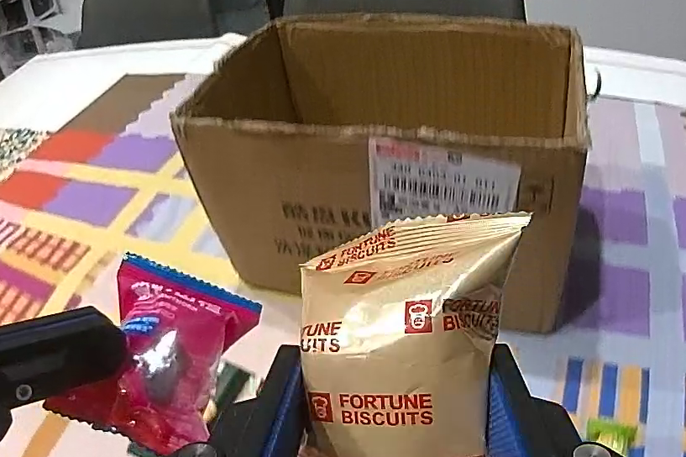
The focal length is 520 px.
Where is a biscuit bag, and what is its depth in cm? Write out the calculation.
Position in the image: (400, 310)
Endpoints: (302, 361), (487, 378)
Span in the image = sqrt((487 - 302)^2 + (378 - 361)^2) = 186 px
Physical span ≈ 4.0 cm
Depth = focal length * physical span / span in the image = 520 * 4.0 / 186 = 11.2 cm
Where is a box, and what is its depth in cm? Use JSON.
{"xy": [274, 136], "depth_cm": 26.5}
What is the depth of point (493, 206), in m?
0.26
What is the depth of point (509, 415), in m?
0.09
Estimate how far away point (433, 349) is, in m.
0.10
